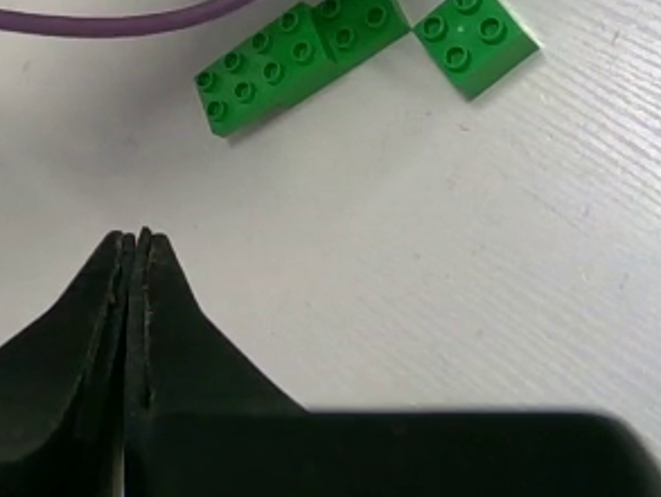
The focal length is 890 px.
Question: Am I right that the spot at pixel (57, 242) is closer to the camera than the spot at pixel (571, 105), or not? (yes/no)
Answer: no

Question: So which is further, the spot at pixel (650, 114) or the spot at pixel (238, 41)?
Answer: the spot at pixel (238, 41)

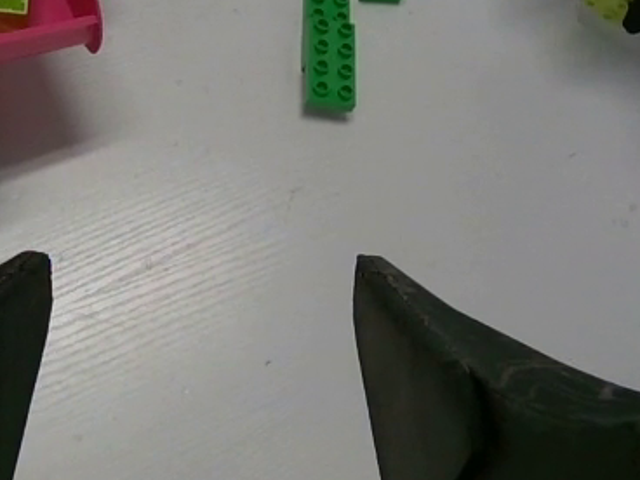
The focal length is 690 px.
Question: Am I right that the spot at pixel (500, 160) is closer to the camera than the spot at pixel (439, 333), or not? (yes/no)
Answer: no

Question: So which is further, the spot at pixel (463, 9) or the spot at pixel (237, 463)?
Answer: the spot at pixel (463, 9)

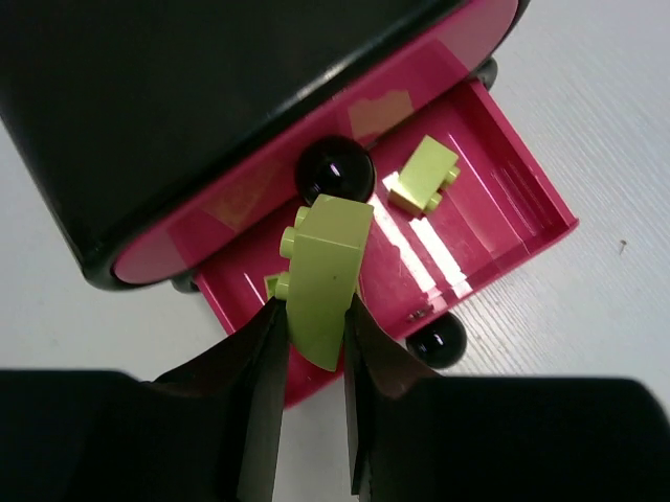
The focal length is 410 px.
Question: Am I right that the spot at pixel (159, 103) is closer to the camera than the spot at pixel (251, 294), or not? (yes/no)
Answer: yes

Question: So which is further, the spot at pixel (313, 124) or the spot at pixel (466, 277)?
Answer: the spot at pixel (466, 277)

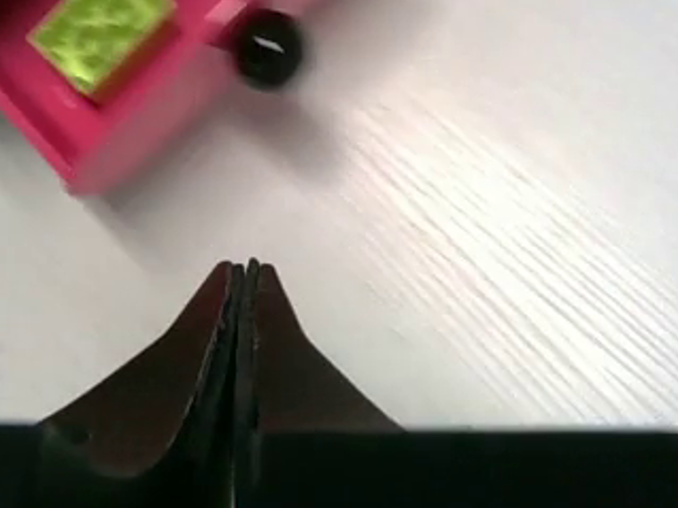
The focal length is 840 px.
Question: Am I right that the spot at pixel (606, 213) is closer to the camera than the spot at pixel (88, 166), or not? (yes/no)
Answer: no

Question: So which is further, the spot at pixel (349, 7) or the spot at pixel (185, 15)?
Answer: the spot at pixel (349, 7)

